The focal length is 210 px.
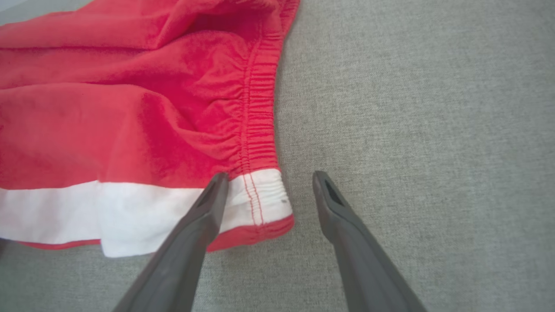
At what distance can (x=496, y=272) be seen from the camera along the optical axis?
0.320ft

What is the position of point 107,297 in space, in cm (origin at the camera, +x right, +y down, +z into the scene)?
(-10.7, 7.9, 12.7)

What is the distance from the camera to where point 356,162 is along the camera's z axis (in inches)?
4.62

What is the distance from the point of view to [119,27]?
0.446ft

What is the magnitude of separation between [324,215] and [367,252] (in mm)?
24

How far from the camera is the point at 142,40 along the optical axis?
0.136 metres

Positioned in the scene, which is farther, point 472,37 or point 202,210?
point 472,37

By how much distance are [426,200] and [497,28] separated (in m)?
0.124

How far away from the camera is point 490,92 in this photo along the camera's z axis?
0.114m

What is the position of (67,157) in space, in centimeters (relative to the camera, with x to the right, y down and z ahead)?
(-14.2, -1.0, 13.7)

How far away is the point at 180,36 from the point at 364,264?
0.530 ft

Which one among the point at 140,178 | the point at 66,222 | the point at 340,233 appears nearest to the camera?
the point at 340,233

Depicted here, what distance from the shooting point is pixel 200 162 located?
121 millimetres

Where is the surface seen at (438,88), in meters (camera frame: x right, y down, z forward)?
(0.092, -0.049, 0.119)

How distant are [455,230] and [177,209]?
0.143 metres

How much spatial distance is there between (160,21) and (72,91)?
71 mm

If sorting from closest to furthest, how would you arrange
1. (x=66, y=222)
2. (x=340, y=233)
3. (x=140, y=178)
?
(x=340, y=233)
(x=140, y=178)
(x=66, y=222)

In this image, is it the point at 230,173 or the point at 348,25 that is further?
the point at 348,25

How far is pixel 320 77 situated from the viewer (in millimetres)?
132

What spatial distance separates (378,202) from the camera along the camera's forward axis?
0.367 ft

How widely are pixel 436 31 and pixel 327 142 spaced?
0.103 metres

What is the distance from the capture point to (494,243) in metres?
0.099

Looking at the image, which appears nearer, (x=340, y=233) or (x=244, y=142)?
(x=340, y=233)
